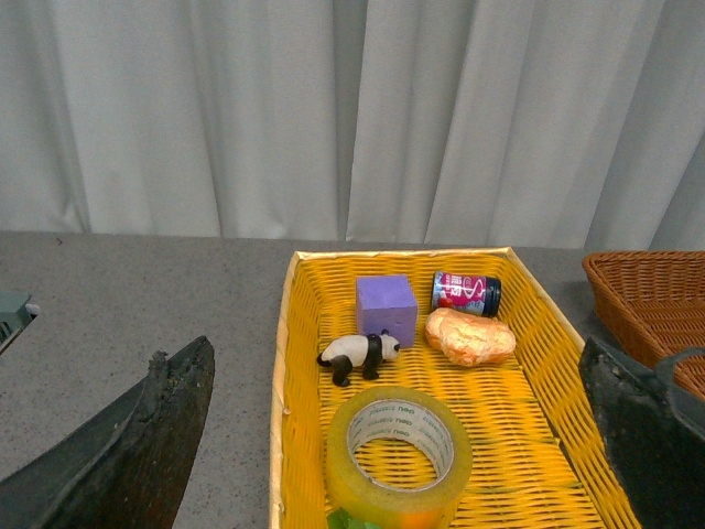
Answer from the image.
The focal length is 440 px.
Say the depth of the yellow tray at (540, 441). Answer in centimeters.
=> Maybe 39.9 centimeters.
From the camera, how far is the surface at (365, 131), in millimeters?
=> Somewhere near 595 millimeters.
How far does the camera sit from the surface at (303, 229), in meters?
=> 0.691 meters.
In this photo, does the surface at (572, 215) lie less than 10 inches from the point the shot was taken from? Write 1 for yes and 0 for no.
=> 0
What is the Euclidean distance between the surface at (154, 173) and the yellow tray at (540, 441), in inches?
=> I get 23.4 inches.
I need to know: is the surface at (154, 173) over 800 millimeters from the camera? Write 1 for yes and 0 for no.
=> 0
